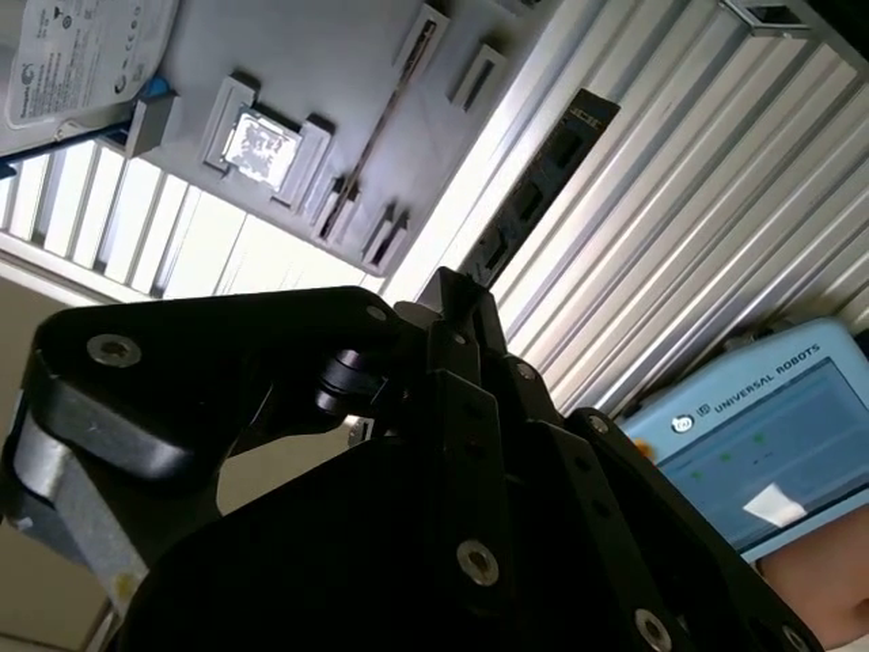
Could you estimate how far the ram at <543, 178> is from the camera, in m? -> 0.141
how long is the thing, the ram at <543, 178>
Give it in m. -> 0.057
